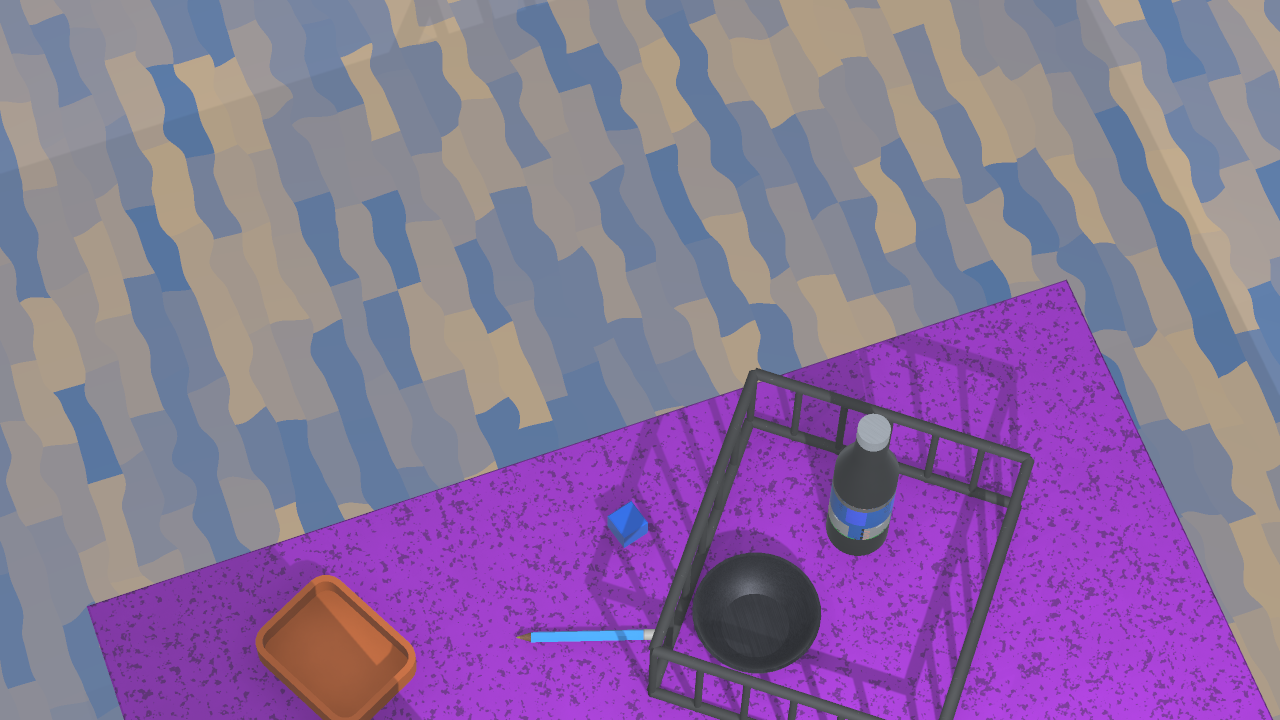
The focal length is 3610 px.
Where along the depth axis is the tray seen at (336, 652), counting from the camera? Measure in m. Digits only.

3.41

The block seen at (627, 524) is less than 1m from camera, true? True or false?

False.

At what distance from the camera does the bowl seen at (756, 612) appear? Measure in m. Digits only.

3.43

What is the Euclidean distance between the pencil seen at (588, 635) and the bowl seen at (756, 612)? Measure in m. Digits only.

0.16

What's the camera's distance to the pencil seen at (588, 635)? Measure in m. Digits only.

3.41

